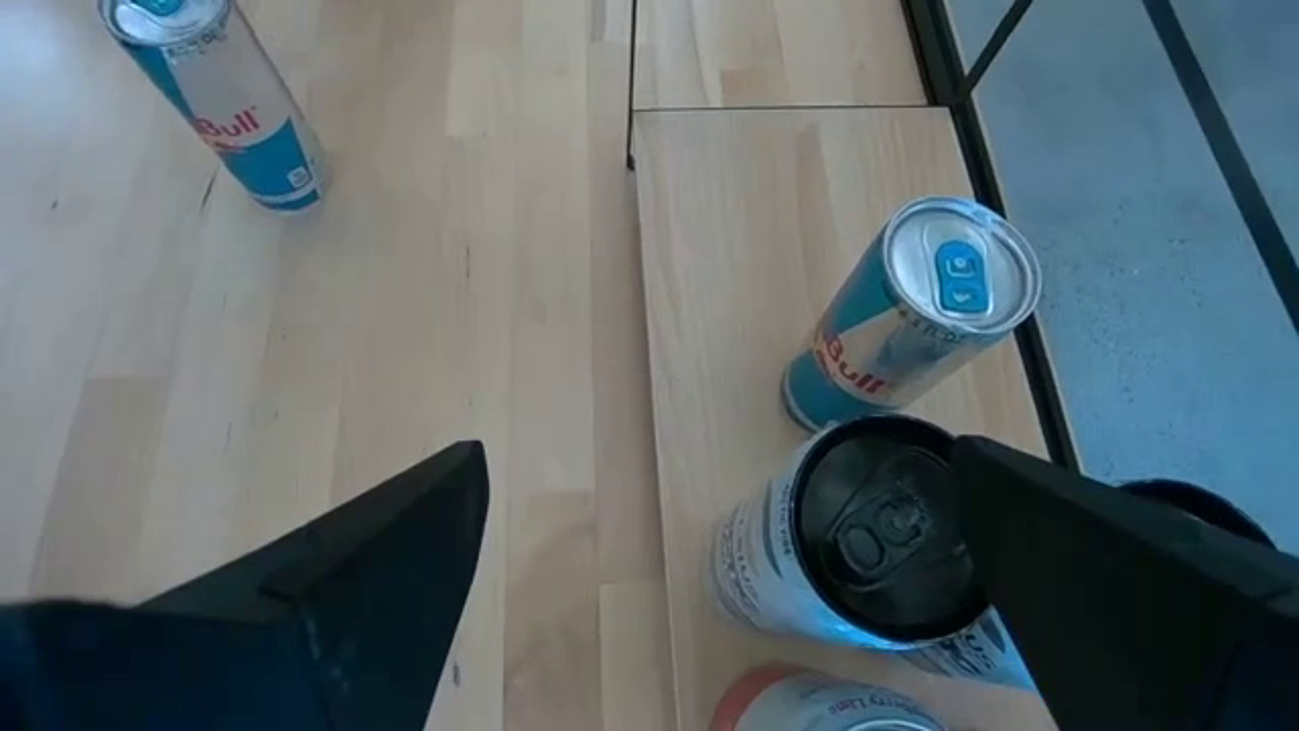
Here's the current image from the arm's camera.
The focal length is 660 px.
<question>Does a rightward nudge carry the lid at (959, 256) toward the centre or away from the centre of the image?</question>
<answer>away from the centre</answer>
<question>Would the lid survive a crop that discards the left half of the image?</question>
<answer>yes</answer>
